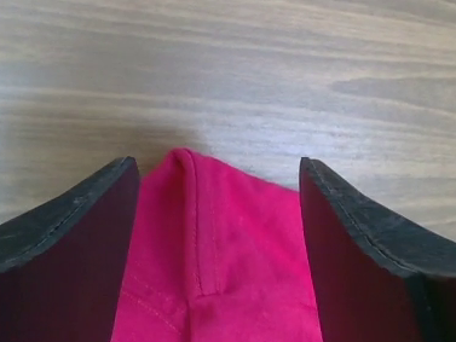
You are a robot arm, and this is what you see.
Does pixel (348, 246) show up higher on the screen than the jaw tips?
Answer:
no
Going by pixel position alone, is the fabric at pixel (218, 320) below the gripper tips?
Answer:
yes
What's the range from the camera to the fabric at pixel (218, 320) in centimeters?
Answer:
19.6 centimetres
